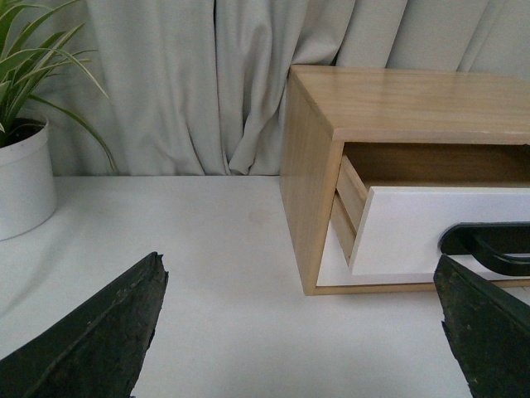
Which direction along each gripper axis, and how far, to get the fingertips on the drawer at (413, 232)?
95 mm right, 68 mm down, 113 mm forward
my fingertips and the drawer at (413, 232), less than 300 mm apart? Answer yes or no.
yes
